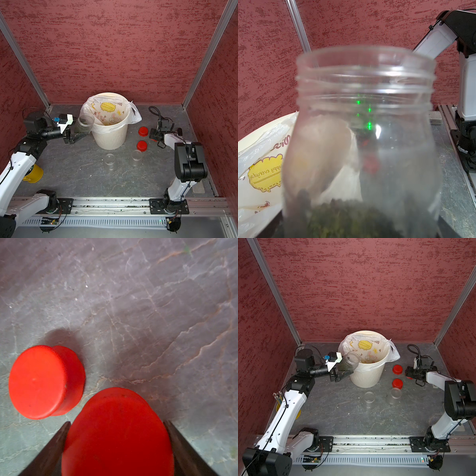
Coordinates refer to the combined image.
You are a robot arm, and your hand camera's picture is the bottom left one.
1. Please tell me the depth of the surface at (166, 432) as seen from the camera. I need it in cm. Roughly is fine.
About 8 cm
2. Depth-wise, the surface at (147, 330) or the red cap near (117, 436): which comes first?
The red cap near (117, 436)
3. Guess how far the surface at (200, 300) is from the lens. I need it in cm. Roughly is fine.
About 13 cm
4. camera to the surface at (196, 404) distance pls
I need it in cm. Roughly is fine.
About 12 cm
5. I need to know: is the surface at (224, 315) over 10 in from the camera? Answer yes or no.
No
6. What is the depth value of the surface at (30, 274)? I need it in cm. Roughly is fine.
About 17 cm
